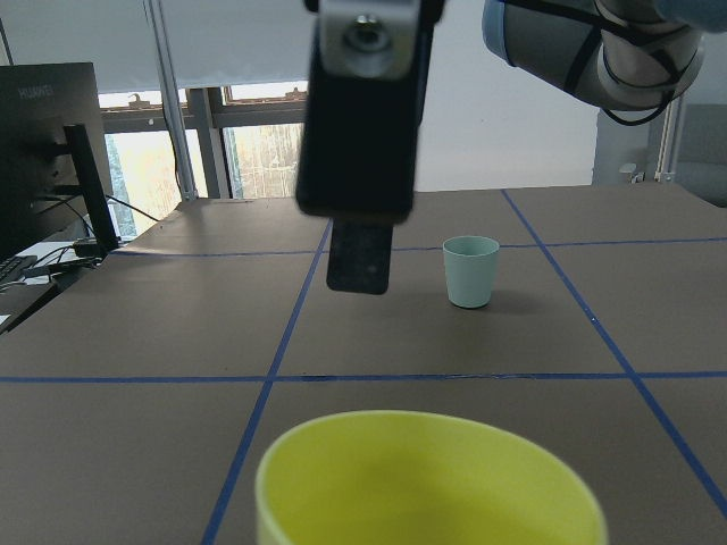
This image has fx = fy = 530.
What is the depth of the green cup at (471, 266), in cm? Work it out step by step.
Physical size ≈ 10.5 cm
Endpoints: (471, 236), (471, 308)
Size in pixels = 308 - 236 = 72 px
Distance = focal length × physical size / size in pixels = 530 × 10.5 / 72 = 77.3 cm
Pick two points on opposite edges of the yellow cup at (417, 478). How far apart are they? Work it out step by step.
Physical size ≈ 8.1 cm
Endpoints: (257, 478), (578, 478)
Size in pixels = 578 - 257 = 321 px
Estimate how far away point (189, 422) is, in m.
0.539
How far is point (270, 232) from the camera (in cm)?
108.2
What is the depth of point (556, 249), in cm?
92.3
